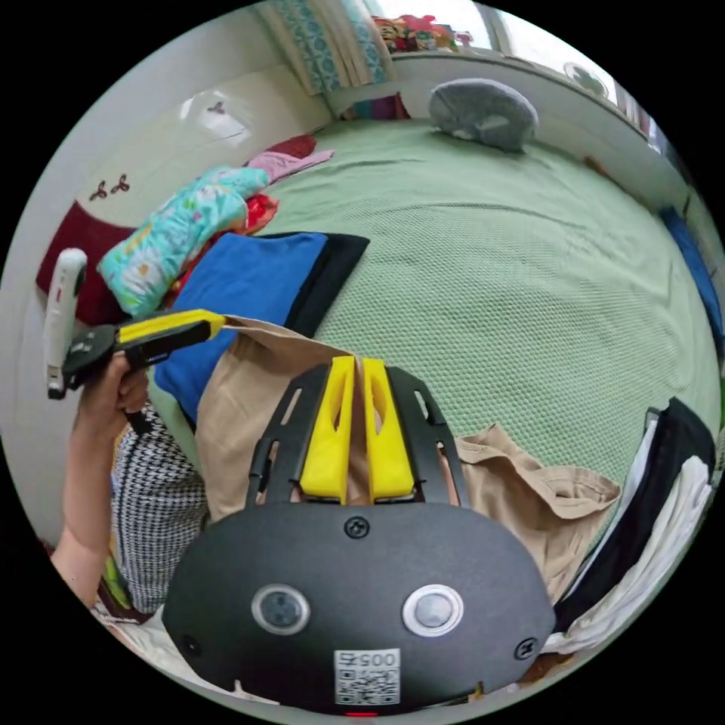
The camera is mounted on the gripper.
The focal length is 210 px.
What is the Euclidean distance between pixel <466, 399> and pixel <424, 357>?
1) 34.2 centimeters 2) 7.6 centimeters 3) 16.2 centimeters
2
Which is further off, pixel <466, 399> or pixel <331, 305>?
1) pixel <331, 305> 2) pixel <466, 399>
1
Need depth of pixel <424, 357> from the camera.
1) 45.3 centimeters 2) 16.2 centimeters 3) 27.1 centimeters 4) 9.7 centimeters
3
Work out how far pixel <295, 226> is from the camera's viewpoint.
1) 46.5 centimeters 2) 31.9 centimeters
1
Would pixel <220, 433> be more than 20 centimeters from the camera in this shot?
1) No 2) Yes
2
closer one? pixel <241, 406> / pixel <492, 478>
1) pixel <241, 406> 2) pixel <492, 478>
2
